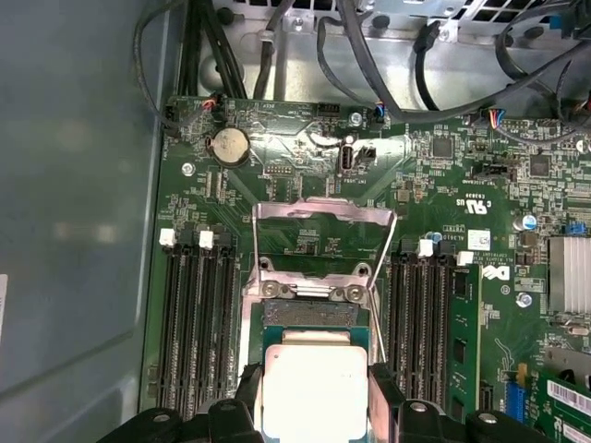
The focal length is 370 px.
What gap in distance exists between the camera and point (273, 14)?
0.225 metres

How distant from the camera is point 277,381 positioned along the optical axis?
0.149 m

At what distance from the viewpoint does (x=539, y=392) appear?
0.593ft

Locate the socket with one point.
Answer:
(309, 314)

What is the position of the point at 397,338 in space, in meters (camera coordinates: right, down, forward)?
(0.057, 0.062, 0.201)

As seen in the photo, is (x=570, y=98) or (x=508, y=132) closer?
(x=508, y=132)

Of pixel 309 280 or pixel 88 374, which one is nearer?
pixel 88 374

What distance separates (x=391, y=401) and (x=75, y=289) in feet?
0.393

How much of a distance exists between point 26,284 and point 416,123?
0.194m

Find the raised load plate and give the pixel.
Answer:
[322,209]

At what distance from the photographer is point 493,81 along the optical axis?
9.13 inches

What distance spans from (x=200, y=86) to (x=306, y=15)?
80 mm

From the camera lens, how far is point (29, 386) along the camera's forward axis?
0.114 meters

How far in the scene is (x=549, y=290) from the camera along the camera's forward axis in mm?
207

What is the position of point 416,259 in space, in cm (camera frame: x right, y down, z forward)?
(6.7, 1.9, 20.0)

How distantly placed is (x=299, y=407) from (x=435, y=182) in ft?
0.466

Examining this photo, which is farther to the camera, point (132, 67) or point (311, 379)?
point (132, 67)

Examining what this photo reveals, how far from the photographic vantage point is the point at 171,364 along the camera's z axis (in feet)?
0.646

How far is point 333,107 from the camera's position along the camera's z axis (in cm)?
21.0
